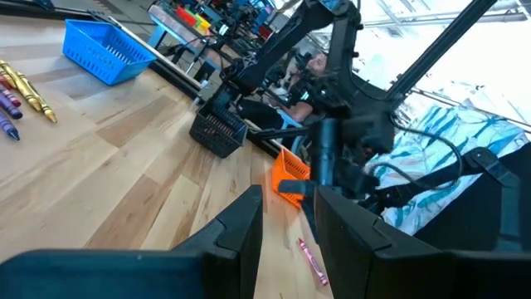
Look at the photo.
[request] Would the pink crayon at pixel <304, 248> survive a crop that discards everything to the right of the gripper?
[reply] no
[request] Suppose the pink crayon at pixel <304, 248> is moved to where the yellow crayon at pixel <46, 110> now sits. Which way does it go in the image, right or left?
[reply] left
[request] Assuming identical actual sizes, which would cover fewer pixels: the yellow crayon at pixel <46, 110> or the pink crayon at pixel <304, 248>?
[reply] the pink crayon
